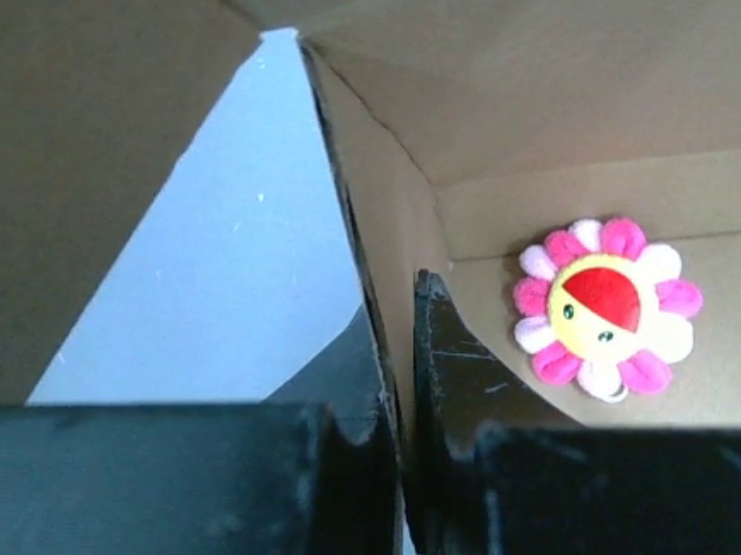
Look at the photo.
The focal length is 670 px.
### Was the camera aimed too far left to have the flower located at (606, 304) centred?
Yes.

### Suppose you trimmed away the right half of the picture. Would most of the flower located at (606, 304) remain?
No.

